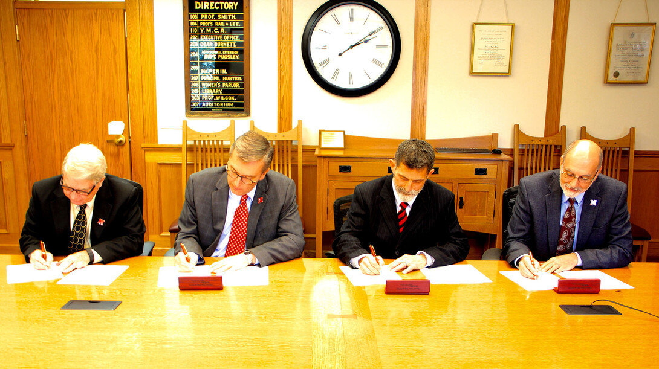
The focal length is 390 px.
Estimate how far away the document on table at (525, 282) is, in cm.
157.5
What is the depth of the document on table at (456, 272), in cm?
164.1
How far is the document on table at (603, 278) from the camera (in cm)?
162.1
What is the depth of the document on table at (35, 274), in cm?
154.4
